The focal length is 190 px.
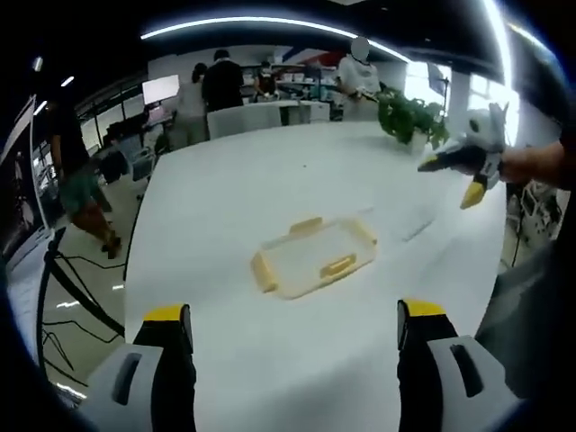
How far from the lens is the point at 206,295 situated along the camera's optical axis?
0.233m

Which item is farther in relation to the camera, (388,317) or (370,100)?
(370,100)

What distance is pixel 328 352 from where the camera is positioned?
0.574ft

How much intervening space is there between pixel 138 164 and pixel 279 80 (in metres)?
4.357

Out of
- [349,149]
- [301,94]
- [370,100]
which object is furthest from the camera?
[301,94]

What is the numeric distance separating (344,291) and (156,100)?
9.904 ft

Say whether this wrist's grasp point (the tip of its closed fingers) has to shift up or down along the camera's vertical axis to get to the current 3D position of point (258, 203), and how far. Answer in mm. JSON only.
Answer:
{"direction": "up", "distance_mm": 77}

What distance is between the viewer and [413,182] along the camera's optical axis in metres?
0.497

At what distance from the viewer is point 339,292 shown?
24.0 cm

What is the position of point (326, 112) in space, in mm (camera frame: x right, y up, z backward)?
(585, 1861, -3064)

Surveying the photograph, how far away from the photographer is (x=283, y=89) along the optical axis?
4.380 meters

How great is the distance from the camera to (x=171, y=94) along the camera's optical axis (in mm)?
1924

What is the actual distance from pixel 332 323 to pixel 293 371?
77 millimetres

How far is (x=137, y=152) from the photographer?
2903 millimetres

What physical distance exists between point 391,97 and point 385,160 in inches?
13.23

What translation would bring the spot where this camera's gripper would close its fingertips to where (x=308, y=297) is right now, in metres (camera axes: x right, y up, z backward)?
(0.022, -0.057, -0.112)

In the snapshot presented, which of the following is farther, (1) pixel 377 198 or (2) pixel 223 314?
(1) pixel 377 198

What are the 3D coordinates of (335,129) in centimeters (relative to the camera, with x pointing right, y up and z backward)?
(24.3, 51.1, -102.5)

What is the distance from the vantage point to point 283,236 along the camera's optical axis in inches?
13.01

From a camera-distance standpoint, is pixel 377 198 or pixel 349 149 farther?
pixel 349 149

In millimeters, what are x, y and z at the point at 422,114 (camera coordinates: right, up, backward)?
(549, 432, -592)

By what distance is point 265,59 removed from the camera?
377.4 centimetres

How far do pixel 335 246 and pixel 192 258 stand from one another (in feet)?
0.796

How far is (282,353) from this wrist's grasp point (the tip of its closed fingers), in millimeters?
118

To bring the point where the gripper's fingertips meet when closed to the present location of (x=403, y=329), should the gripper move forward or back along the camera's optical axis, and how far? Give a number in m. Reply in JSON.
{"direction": "back", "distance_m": 0.052}

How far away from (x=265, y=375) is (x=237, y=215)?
29.7cm

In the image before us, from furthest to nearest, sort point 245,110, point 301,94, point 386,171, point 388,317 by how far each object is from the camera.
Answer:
point 301,94 → point 245,110 → point 386,171 → point 388,317
